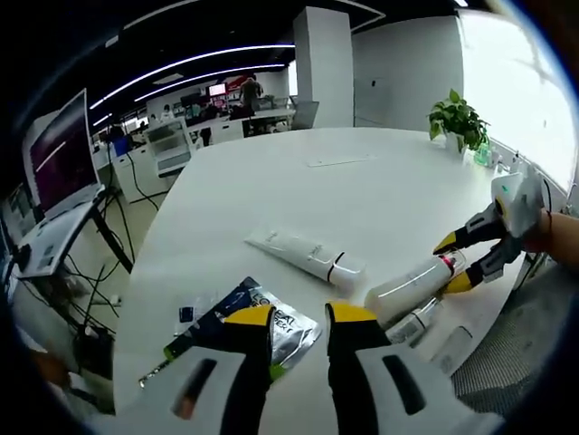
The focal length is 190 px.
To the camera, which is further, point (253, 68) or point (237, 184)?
point (253, 68)

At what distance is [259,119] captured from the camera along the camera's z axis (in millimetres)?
2451

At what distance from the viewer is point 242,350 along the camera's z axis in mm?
66

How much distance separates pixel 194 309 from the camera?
205 millimetres

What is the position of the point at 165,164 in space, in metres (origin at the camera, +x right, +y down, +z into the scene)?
(-1.254, -0.525, 1.518)

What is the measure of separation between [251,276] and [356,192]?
29.5 cm

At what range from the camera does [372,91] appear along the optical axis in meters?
2.785

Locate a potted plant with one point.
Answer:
(460, 120)

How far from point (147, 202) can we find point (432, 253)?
9.718 feet

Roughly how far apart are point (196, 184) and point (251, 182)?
0.183 m

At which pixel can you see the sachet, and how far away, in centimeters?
(295, 336), 17.8 centimeters

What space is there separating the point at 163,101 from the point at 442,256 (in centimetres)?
633.2

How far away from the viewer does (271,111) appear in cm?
251.1

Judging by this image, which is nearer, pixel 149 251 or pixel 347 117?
pixel 149 251

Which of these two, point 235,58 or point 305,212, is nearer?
point 305,212

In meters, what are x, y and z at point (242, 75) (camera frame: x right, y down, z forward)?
(-1.435, -4.081, 4.233)

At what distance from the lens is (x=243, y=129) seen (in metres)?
2.194

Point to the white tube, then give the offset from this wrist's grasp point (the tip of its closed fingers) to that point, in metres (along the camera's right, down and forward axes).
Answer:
(308,256), offset (0.022, -0.001, 0.120)

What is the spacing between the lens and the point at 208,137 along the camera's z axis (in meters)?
2.126

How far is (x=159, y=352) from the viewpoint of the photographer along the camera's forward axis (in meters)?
0.148
